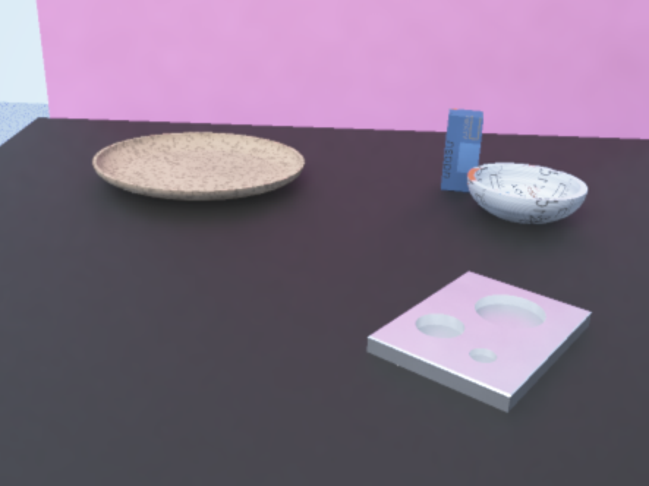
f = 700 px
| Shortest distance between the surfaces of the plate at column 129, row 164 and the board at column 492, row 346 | 0.176 meters |
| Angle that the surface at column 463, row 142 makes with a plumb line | 0° |
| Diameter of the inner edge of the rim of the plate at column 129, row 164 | 0.156 meters |
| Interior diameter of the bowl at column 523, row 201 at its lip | 0.079 meters |
